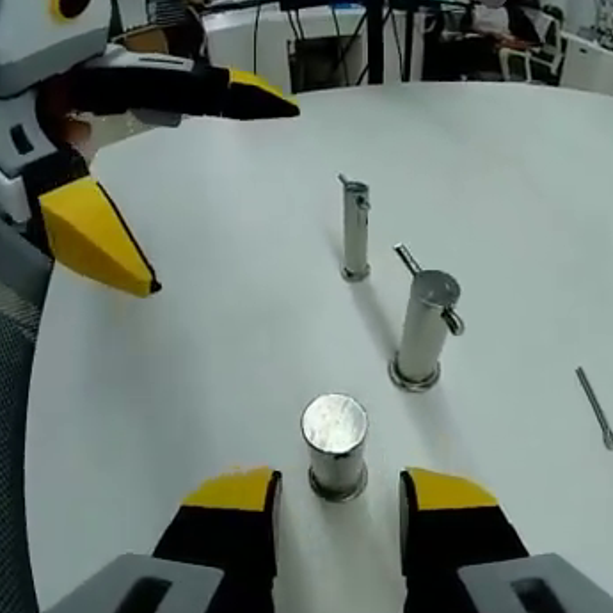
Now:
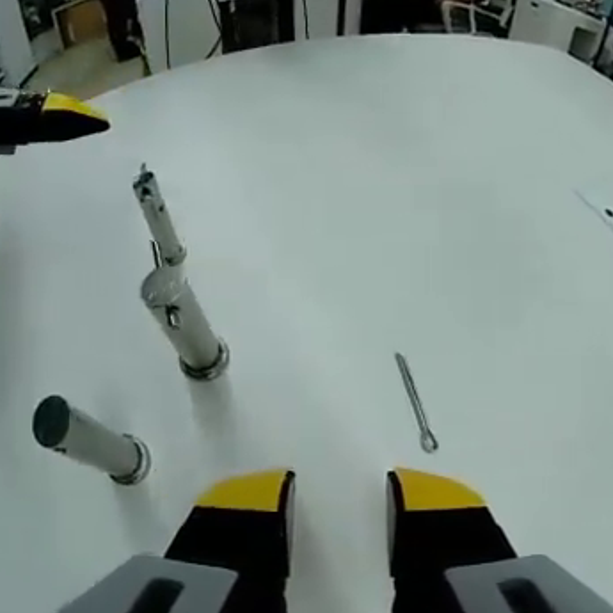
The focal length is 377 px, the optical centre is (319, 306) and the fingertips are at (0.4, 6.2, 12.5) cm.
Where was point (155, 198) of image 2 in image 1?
[365, 209]
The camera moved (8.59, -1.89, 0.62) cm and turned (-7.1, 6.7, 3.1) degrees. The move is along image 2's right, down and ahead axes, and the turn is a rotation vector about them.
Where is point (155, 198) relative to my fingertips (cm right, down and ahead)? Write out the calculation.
Match in image 1: (365, 209)
Lens distortion: too large to triangulate
Estimated depth ≈ 17.8 cm
Right of the camera ≈ -8.6 cm
Down from the camera ≈ -5.7 cm
Offset = (right, down, depth) - fingertips = (-8.6, -5.7, 17.8) - (0.4, 6.2, 12.5) = (-9.0, -11.9, 5.3) cm
Between the fingers? no
